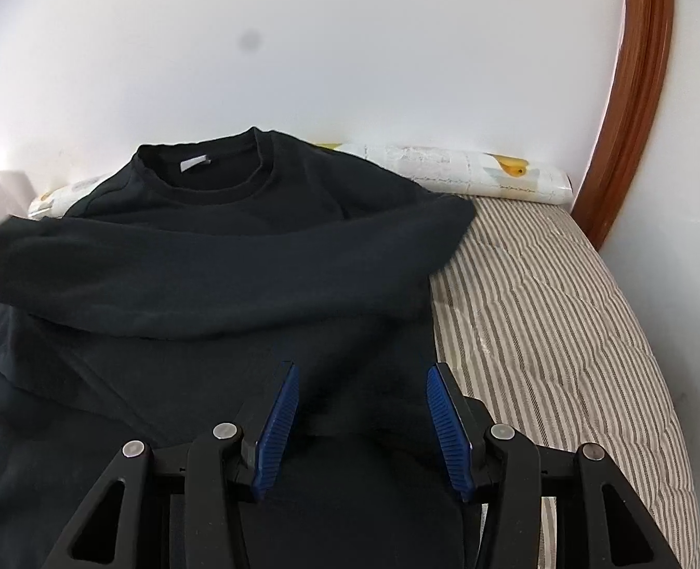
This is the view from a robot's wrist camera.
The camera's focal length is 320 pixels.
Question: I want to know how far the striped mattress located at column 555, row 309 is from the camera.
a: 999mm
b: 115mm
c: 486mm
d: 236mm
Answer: d

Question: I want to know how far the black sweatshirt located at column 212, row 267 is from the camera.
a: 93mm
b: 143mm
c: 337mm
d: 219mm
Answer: d

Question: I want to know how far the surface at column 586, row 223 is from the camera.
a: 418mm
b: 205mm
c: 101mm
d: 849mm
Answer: a

